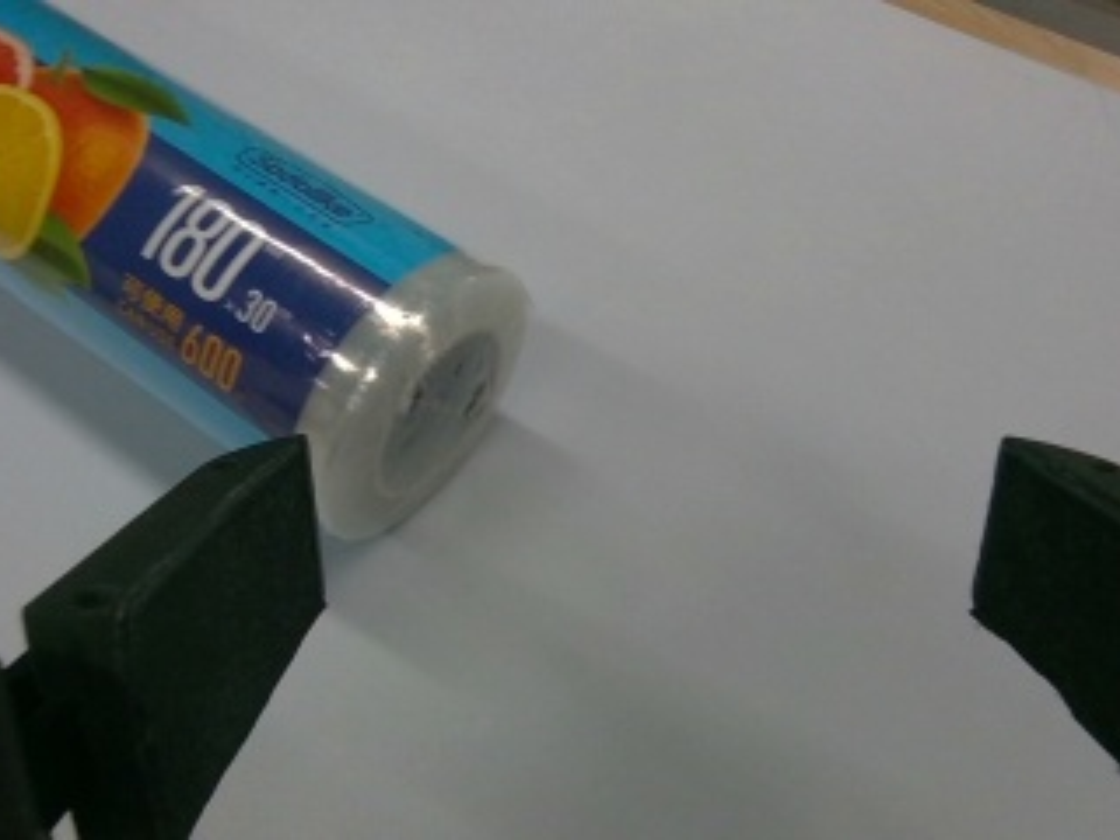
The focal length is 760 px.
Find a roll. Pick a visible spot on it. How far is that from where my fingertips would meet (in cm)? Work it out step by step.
Where the fingertips would meet: pixel (643, 463), depth ≈ 11.2 cm
Roll: pixel (271, 299), depth ≈ 12.2 cm
Forward = object depth − fingertip depth = 12.2 − 11.2 = 1.0 cm
Right of the fingertips ≈ -5.9 cm
Down from the fingertips ≈ -2.6 cm
Distance = √(forward² + right² + down²) = √(1.0² + (-5.9)² + (-2.6)²) = 6.5 cm
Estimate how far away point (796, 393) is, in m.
0.200
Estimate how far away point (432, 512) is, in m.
0.163
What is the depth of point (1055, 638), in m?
0.082
